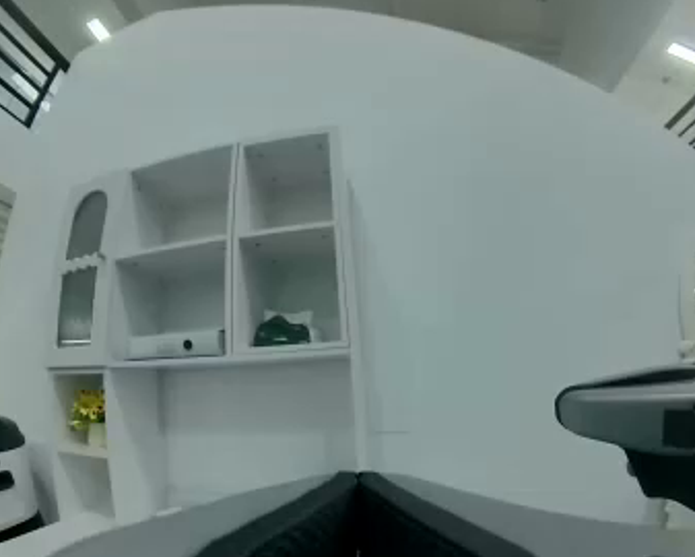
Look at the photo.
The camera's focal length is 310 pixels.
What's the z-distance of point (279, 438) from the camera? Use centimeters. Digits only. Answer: 86
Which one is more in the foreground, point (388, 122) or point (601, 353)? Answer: point (601, 353)
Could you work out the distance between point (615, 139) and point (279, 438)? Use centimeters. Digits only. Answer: 182
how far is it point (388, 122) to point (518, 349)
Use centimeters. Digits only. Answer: 95
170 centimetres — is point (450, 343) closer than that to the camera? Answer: yes
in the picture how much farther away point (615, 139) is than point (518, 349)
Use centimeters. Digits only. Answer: 22
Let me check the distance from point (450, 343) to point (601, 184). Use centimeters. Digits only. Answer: 91
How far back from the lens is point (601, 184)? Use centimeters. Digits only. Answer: 103
